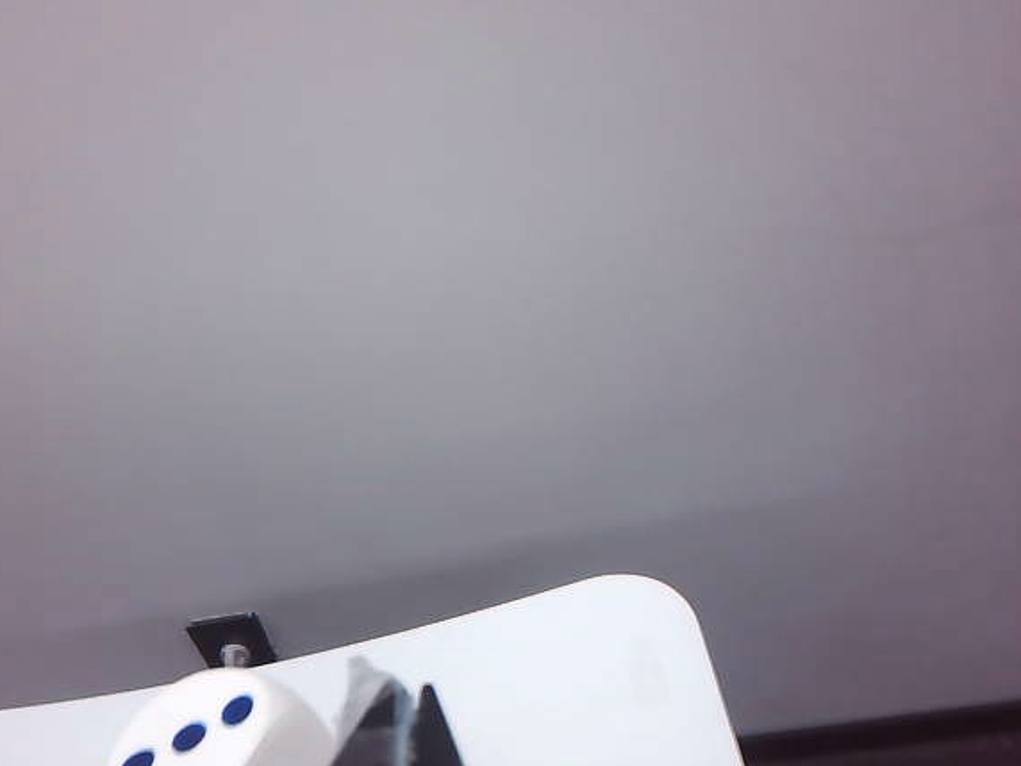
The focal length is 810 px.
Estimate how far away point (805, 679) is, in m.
1.033
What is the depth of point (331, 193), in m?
0.711
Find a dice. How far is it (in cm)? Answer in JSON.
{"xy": [225, 749], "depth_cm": 37.0}
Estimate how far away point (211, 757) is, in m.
0.367
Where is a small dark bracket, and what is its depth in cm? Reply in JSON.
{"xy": [227, 638], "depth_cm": 99.4}
